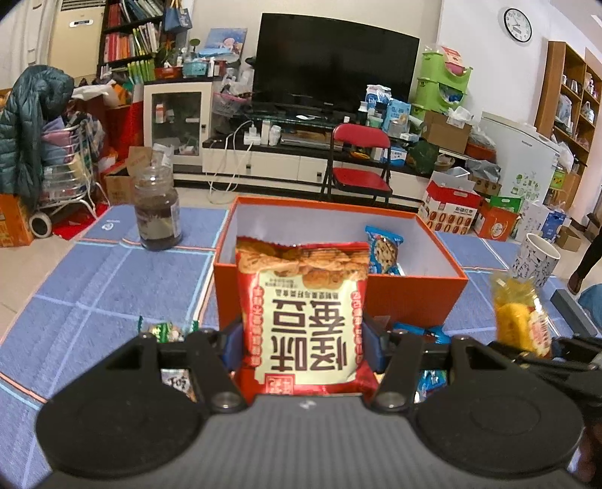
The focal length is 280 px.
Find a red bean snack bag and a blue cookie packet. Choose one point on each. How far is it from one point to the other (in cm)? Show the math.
Red bean snack bag: at (301, 296), depth ≈ 14.2 cm
Blue cookie packet: at (383, 243), depth ≈ 42.7 cm
Offset across the image ≈ 12.2 cm
Depth offset = 42.7 − 14.2 = 28.5 cm
Distance = √(offset across the image² + depth offset²) = √(12.2² + 28.5²) = 31.0 cm
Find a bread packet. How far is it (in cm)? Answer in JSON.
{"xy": [523, 323], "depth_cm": 18.1}
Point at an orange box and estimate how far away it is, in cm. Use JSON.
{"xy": [421, 298], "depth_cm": 30.3}
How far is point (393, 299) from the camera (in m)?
0.299
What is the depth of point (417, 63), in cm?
171.8
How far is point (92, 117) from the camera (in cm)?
101.4
